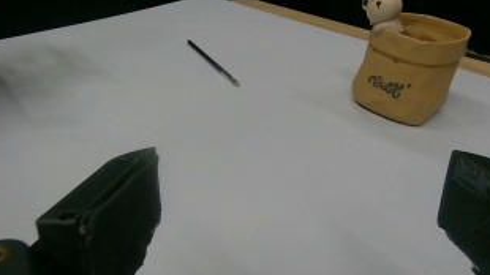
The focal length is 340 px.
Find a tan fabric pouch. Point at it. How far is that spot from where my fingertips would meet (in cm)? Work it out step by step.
Where the fingertips would meet: at (292, 171), depth ≈ 11.2 cm
Tan fabric pouch: at (403, 76), depth ≈ 28.2 cm
Ahead = object depth - fingertip depth = 28.2 - 11.2 = 17.0 cm
Right of the fingertips ≈ 10.6 cm
Down from the fingertips ≈ -6.8 cm
Distance = √(ahead² + right² + down²) = √(17.0² + 10.6² + (-6.8)²) = 21.2 cm
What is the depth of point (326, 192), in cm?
24.2
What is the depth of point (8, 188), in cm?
24.6
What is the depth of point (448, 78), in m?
0.285
